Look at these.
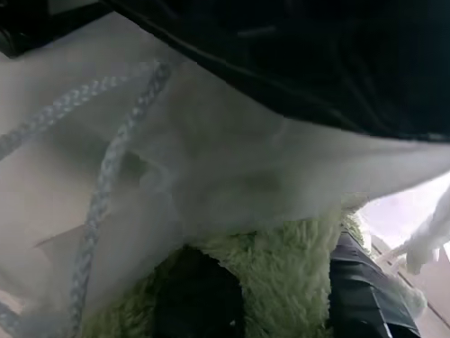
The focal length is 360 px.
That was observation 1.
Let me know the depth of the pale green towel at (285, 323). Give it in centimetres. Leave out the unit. 6.0
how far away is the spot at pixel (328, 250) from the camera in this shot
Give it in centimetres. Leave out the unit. 6.3
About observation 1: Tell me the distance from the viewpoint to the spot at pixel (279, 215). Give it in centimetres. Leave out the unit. 6.5
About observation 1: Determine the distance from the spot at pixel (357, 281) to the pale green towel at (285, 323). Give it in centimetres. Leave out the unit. 1.5
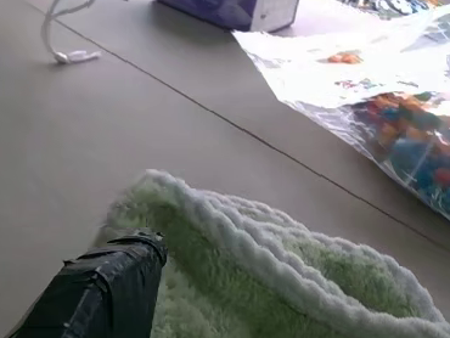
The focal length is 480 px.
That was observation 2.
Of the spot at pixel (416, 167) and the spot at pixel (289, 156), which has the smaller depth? spot at pixel (416, 167)
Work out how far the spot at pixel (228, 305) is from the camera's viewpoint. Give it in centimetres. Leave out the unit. 15.0
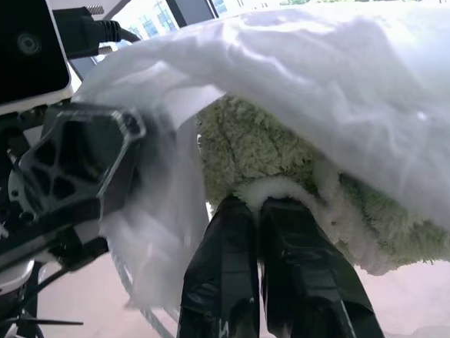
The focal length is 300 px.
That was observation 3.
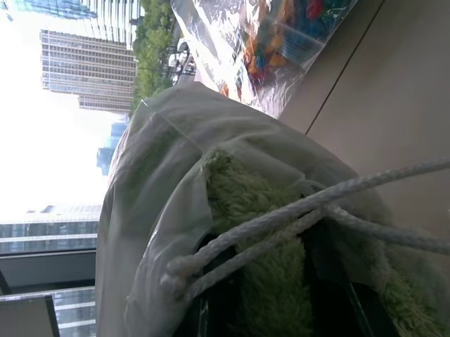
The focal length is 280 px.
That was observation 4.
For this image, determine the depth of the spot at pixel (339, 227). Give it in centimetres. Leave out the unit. 7.5
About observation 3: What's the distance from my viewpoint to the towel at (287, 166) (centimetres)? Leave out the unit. 8.3
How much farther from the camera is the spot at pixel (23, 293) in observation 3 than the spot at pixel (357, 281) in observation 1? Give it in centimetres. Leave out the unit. 15.7
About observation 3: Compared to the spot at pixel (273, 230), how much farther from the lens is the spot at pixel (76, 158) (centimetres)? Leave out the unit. 2.0
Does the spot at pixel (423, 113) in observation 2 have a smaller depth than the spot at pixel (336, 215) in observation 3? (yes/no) No
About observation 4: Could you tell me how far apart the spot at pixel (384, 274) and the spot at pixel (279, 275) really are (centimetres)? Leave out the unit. 3.6
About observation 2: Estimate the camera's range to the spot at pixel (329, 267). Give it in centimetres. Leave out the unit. 17.1
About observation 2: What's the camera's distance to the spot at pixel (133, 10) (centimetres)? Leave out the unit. 53.7
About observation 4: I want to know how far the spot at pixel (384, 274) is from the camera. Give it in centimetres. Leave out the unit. 7.6
